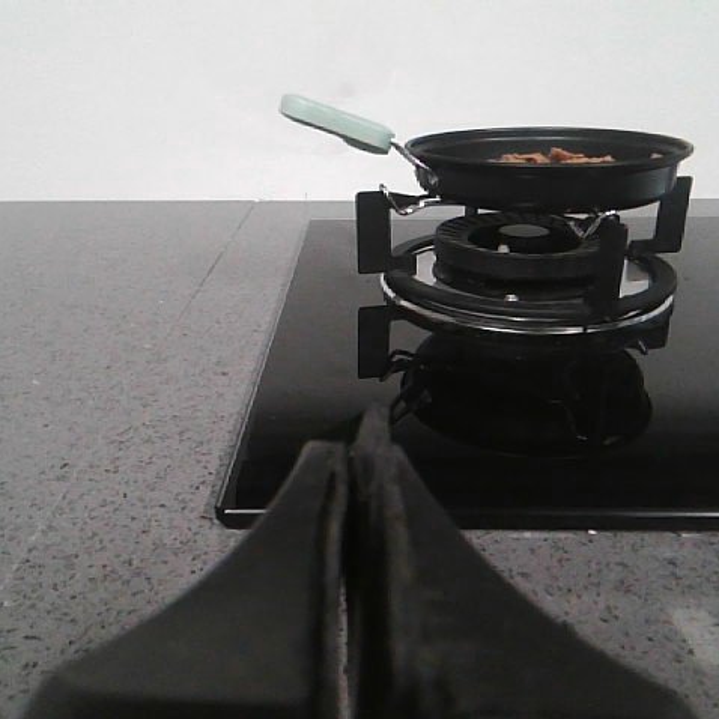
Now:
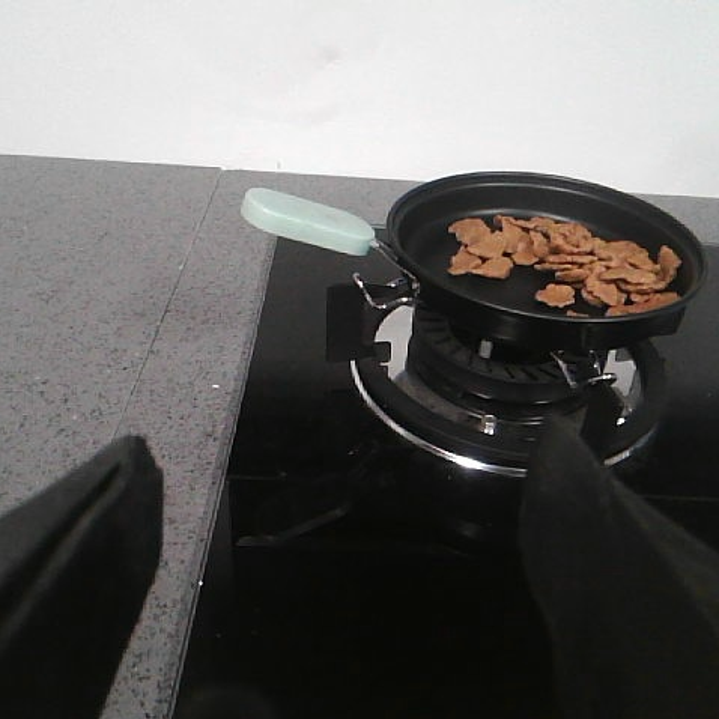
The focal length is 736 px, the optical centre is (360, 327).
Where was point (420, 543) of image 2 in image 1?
[456, 373]
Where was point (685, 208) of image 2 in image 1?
hidden
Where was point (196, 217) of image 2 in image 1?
[233, 225]
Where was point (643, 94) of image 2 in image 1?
[625, 106]
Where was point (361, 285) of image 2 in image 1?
[387, 193]
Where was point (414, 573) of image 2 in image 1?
[452, 388]
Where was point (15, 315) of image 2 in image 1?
[76, 277]
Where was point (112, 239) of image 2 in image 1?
[159, 238]
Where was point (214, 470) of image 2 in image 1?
[261, 347]
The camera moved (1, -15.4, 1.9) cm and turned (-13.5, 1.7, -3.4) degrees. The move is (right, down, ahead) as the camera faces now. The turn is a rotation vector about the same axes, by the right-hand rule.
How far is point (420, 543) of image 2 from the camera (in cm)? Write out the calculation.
Match in image 1: (456, 373)
Lens distortion: small
Corrected for the turn = (456, 373) rotated by (13.5, -1.7, 3.4) degrees = (437, 204)
Disparity in y = 204 - 543 = -339 px
Pixels from centre = 204 - 327 = -123 px
Depth = (focal length · move down - pixels from centre · move ahead) / disparity = (736 · (-15.4) - (-123) · 1.9) / (-339) = (-11334.4 - (-233.7)) / (-339) = -11100.7 / (-339) = 32.7 cm
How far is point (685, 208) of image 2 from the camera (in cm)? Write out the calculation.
Match in image 1: hidden, so can't triangulate
Estimated depth ≈ 64.4 cm
